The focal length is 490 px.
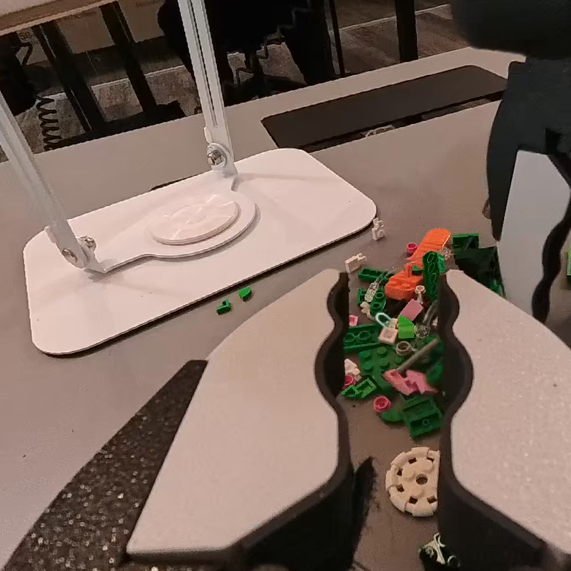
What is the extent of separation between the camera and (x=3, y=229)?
0.455 metres

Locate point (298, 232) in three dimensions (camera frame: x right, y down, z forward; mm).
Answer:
(15, -34, 345)

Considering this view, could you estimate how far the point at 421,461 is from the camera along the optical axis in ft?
0.613

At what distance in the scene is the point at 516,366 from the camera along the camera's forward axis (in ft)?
0.277

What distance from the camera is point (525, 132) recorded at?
0.600ft

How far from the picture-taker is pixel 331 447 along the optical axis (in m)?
0.075

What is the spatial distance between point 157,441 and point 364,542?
0.126 meters

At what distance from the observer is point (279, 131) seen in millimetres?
505

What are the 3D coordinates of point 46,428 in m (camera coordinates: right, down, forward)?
(-0.108, 0.071, 0.265)

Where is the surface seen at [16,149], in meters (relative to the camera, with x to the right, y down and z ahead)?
(-0.131, -0.068, 0.298)

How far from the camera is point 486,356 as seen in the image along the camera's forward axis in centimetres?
8.8

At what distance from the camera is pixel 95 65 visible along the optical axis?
12.417 ft

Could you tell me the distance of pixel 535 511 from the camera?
0.196ft
